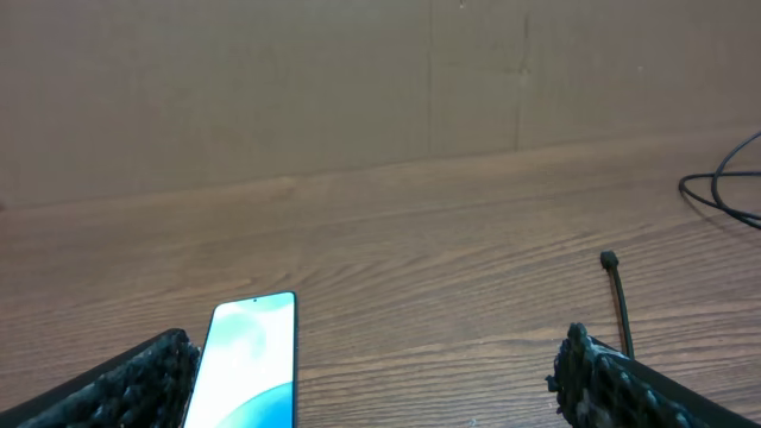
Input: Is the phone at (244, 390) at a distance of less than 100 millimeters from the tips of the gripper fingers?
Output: No
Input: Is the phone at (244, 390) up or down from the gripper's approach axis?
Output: Down
